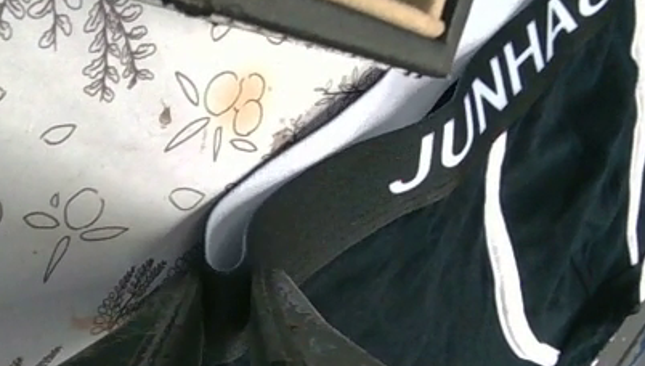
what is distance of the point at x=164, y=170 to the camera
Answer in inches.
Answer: 5.3 in.
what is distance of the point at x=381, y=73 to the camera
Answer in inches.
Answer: 7.0 in.
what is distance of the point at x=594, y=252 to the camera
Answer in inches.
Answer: 12.6 in.
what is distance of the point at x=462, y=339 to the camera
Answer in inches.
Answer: 9.9 in.
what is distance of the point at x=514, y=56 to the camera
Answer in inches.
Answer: 8.4 in.
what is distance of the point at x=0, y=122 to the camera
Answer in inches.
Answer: 4.1 in.
